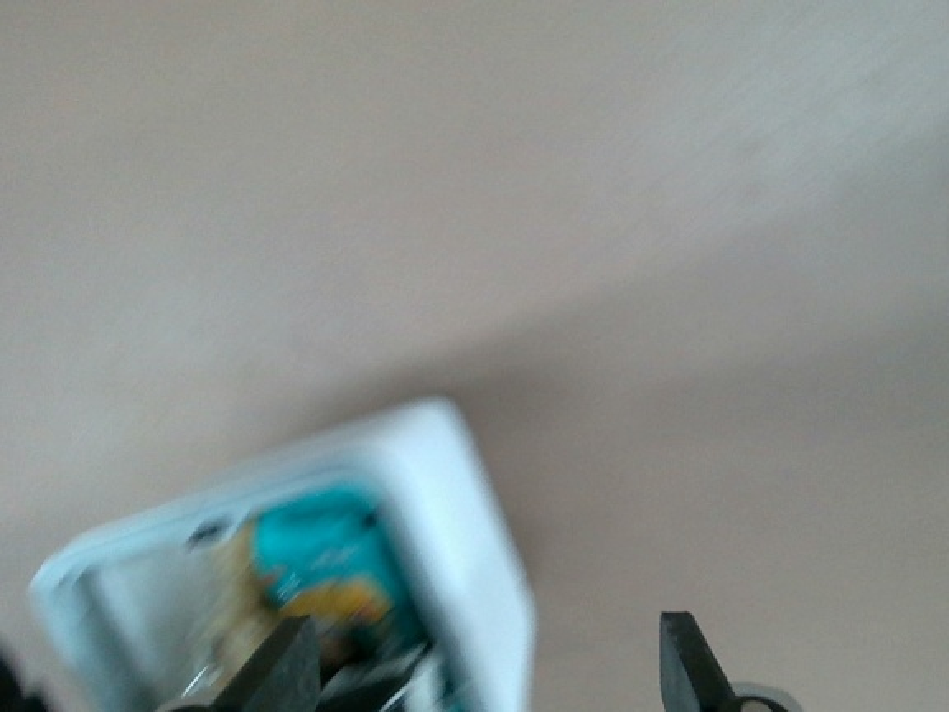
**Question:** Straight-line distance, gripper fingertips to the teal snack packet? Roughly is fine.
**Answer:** ~9 cm

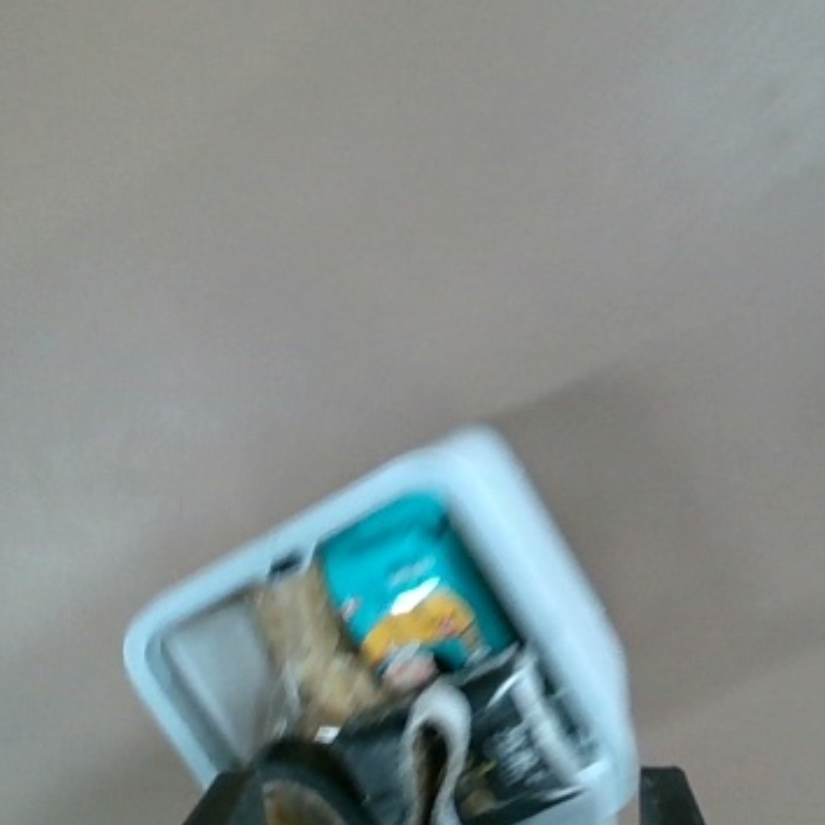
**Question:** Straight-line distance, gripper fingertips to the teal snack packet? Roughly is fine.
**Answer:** ~16 cm

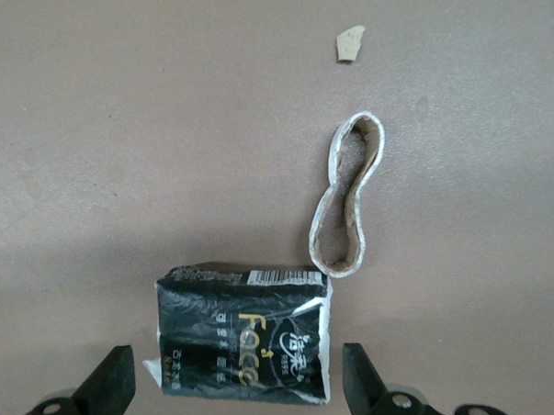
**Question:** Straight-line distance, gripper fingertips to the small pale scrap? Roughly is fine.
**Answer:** ~15 cm

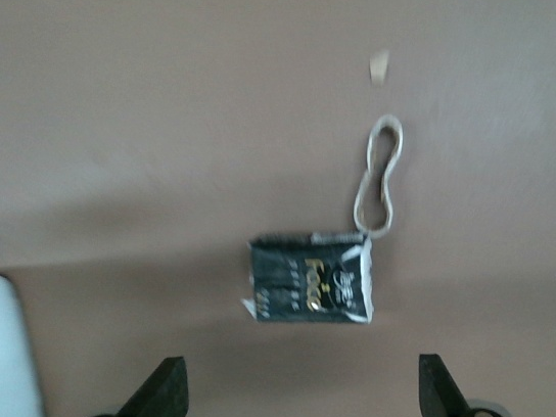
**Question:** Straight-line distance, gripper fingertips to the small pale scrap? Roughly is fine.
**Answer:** ~19 cm

